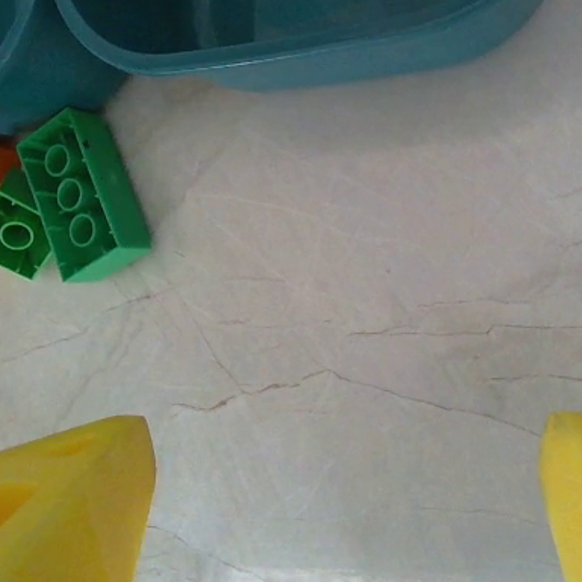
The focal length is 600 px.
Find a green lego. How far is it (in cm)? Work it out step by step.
Location: (88, 204)
Edges: (56, 116), (111, 272)
Apparent span = √((111 - 56)² + (272 - 116)²) = 165 px
Actual span ≈ 6.7 cm
Distance from the camera = focal length · actual span / apparent span = 600 · 6.7 / 165 = 24.4 cm
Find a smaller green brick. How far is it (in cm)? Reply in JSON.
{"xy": [6, 235], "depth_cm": 24.8}
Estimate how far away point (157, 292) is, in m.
0.243
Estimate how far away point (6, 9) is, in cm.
28.2
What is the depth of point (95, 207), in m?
0.235
